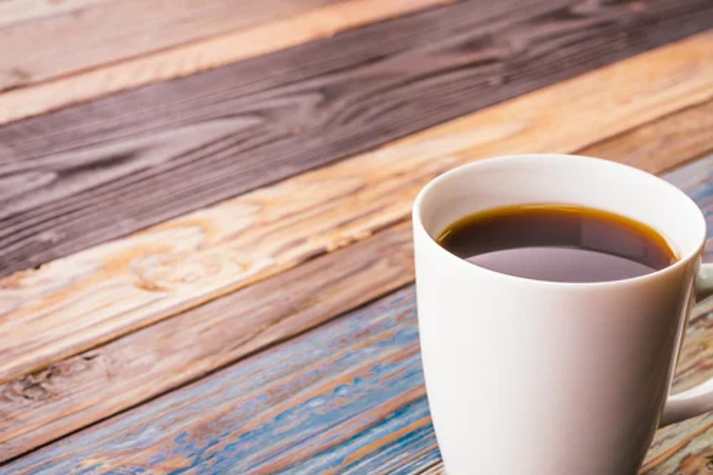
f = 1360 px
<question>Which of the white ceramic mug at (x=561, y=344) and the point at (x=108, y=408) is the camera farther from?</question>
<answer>The point at (x=108, y=408).</answer>
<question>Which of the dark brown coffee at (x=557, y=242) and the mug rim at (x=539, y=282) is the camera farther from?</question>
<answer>The dark brown coffee.</answer>
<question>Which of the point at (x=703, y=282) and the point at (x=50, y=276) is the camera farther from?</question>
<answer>The point at (x=50, y=276).</answer>
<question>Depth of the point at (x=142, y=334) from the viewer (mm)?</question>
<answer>About 527 millimeters.</answer>
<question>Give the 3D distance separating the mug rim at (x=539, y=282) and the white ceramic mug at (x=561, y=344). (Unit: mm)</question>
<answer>About 21 millimeters.</answer>
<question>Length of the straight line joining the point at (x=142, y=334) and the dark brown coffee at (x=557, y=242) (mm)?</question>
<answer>About 179 millimeters.</answer>
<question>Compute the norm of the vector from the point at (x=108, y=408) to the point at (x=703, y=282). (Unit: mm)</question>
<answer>About 218 millimeters.</answer>
